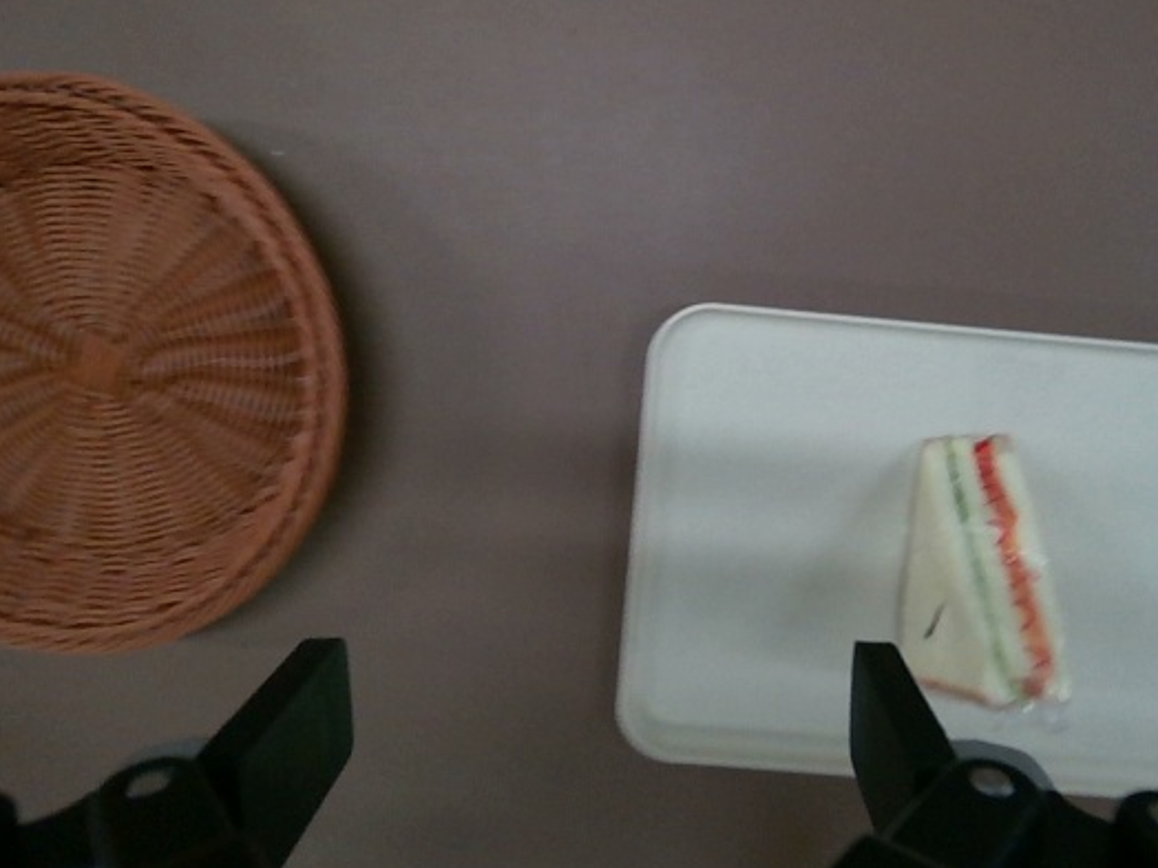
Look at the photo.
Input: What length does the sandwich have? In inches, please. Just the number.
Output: 5.6
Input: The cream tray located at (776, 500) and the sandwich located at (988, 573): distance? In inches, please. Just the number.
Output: 4.6
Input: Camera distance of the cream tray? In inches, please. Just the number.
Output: 19.1
